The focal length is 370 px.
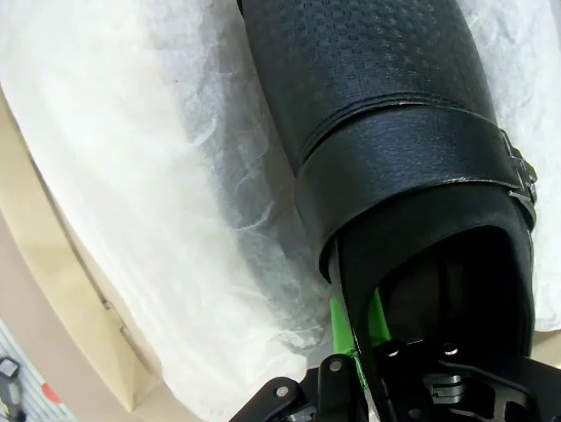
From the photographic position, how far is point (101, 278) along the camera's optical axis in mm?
292

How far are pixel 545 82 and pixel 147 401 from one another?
428 millimetres

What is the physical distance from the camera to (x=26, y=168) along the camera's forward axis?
250 mm

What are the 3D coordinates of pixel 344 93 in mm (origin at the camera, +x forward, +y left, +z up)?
(98, -17, 32)

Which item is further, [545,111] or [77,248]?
[77,248]

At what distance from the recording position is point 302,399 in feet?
0.321

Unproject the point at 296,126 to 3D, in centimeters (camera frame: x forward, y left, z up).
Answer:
(10.9, -0.5, 2.5)

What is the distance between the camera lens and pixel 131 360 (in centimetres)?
32.0

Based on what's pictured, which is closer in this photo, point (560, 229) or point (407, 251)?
point (407, 251)

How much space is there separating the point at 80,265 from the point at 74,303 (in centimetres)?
3.3

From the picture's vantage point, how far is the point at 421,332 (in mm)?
124

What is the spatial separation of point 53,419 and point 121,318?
482 mm

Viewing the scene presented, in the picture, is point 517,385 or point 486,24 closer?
point 517,385

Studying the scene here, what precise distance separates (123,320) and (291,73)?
0.942ft

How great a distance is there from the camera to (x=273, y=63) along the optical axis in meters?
0.112

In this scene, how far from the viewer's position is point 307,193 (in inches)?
4.23

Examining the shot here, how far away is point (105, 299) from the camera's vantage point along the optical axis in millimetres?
303
